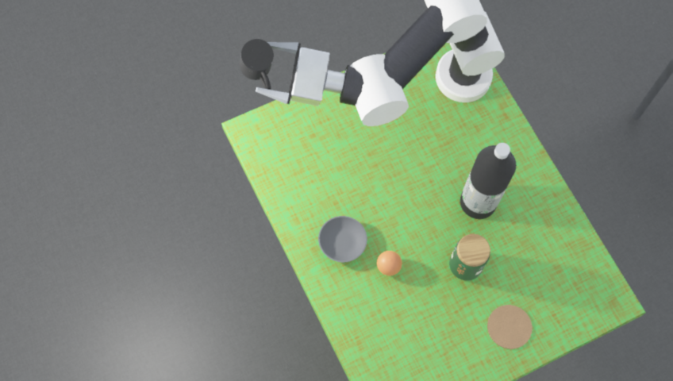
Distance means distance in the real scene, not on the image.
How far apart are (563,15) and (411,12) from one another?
55.3cm

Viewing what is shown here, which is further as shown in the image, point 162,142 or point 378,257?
point 162,142

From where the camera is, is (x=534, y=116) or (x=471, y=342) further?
(x=534, y=116)

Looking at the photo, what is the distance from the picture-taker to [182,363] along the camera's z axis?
3164 mm

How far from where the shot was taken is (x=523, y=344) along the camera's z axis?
7.417 ft

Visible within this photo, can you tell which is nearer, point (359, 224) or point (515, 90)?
point (359, 224)

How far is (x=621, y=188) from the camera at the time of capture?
342.8 centimetres

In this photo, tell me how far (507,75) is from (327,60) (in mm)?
1614

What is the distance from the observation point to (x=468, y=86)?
96.72 inches

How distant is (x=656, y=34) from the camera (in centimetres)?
365.1

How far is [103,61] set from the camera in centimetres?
353.8

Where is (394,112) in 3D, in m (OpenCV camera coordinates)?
(0.122, -0.164, 2.115)

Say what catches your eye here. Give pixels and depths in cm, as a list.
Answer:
- bottle (488, 181): 215.6 cm
- ball (389, 263): 226.6 cm

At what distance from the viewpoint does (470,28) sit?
6.989 feet

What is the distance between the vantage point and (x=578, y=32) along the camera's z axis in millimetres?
3642

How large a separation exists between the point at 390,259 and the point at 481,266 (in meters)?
0.204

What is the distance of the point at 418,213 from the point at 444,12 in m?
0.506

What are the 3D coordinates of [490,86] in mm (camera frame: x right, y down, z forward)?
(380, -259, 2498)
